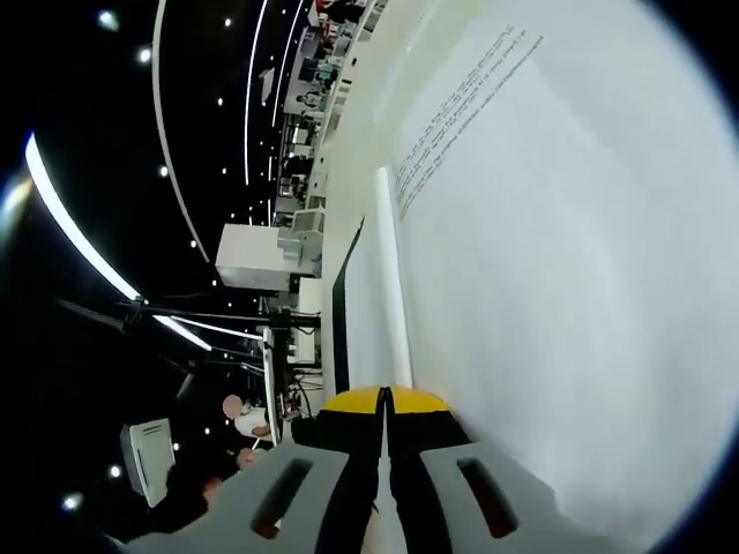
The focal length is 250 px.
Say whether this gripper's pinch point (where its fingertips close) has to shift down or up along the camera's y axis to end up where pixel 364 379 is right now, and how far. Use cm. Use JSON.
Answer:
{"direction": "down", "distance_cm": 2.8}

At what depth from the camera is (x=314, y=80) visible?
3826 mm

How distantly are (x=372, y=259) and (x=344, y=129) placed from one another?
52.9cm

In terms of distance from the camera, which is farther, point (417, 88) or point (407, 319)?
point (417, 88)

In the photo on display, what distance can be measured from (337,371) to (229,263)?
4.34 metres

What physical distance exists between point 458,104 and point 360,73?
63.0 centimetres

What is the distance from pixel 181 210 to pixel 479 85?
3.88 metres

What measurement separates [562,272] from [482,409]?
4.9 centimetres

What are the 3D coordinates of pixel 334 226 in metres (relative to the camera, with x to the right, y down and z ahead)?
(-0.095, -0.118, 0.502)

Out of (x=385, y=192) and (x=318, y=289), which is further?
(x=318, y=289)

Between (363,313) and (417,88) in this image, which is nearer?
(417,88)

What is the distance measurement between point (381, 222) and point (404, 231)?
0.138 ft

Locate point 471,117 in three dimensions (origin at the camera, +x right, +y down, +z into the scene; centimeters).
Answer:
(3.9, -7.0, 8.0)

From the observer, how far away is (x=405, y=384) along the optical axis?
11.8 cm

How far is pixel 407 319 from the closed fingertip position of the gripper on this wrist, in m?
0.04

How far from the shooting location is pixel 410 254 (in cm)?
12.6

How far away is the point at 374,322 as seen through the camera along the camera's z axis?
7.56 inches

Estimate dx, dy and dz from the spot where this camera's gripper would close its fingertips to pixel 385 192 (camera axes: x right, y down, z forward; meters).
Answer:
(0.000, -0.129, 0.048)

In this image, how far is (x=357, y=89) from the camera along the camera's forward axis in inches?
18.85

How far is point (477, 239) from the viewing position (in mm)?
79

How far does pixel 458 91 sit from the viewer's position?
0.286 ft

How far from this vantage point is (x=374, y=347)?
0.615ft

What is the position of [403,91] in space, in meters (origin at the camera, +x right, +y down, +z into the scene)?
(0.024, -0.187, 0.185)

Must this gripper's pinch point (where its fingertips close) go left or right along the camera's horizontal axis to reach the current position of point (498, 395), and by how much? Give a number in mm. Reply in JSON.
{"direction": "right", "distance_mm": 32}

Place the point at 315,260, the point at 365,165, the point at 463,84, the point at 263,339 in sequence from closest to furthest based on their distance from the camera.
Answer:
the point at 463,84
the point at 365,165
the point at 263,339
the point at 315,260

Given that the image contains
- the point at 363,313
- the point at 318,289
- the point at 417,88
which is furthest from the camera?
the point at 318,289

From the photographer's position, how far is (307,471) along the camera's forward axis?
51mm
